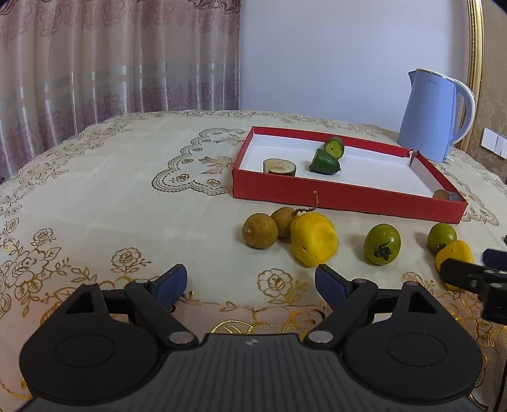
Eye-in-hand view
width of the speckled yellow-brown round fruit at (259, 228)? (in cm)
~2.8 cm

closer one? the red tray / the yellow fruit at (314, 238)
the yellow fruit

